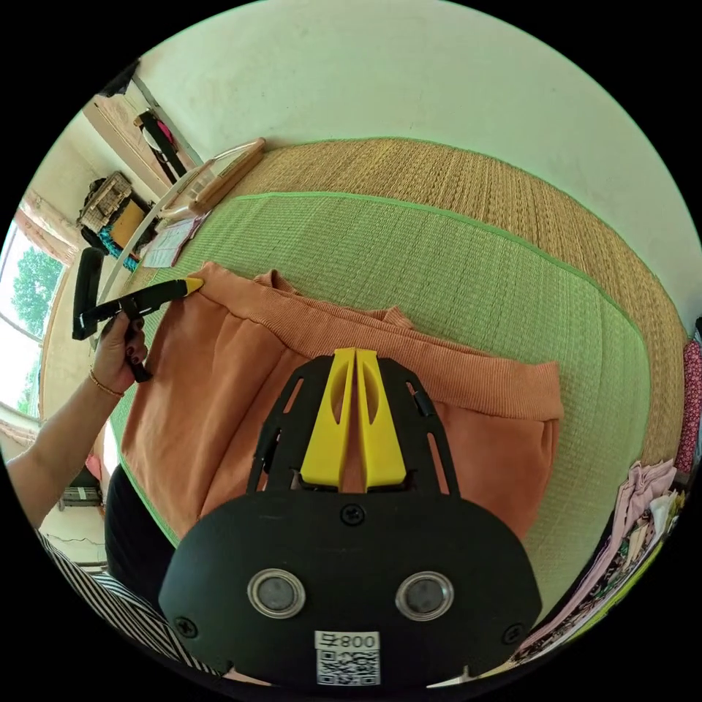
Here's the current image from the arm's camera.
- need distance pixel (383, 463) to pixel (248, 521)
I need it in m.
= 0.046
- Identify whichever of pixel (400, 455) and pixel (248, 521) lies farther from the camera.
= pixel (400, 455)
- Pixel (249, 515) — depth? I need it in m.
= 0.041
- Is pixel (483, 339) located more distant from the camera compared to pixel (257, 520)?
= Yes
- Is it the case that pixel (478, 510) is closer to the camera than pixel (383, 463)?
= Yes
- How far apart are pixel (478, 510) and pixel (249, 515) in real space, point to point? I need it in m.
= 0.064
